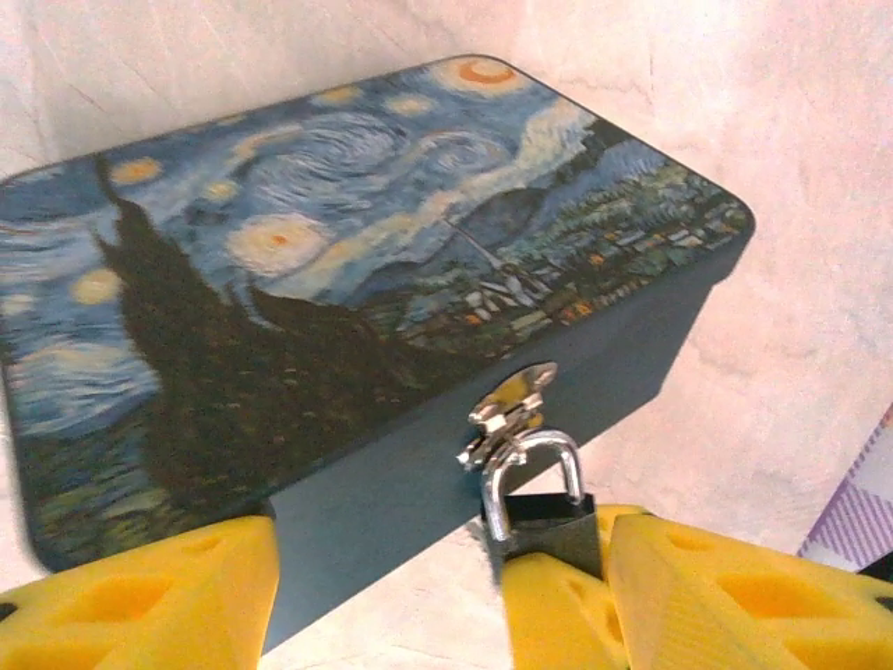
<question>Hey, are your fingertips off to the right of the dark blue painted box @ (323,279)?
(A) Yes
(B) No</question>
<answer>A</answer>
<question>Relative to the photo, should the padlock be pushed down or up so it arrives at the dark blue painted box @ (323,279)?
(A) down
(B) up</question>
<answer>B</answer>
<question>For the padlock, the stationary target, which direction must the dark blue painted box @ (323,279) be moved horizontally in the image?
(A) right
(B) left</question>
<answer>A</answer>
